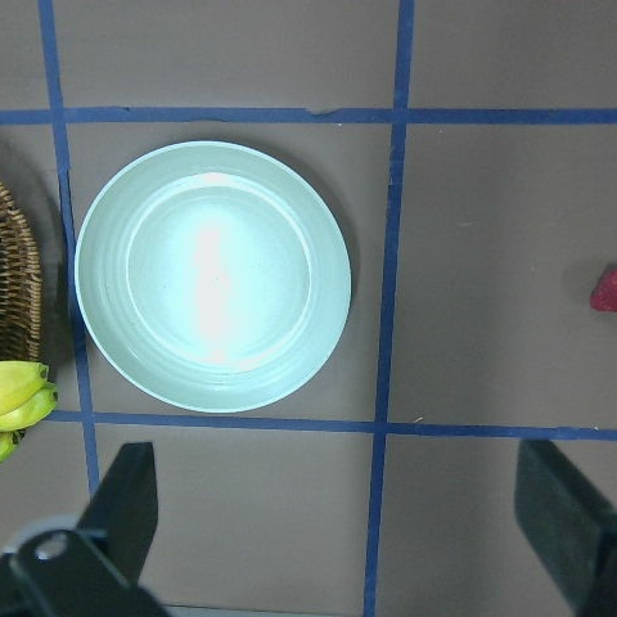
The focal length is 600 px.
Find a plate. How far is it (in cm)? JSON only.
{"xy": [214, 264], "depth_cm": 44.1}
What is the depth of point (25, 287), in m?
0.431
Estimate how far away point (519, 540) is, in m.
0.503
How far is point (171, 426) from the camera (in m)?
0.492
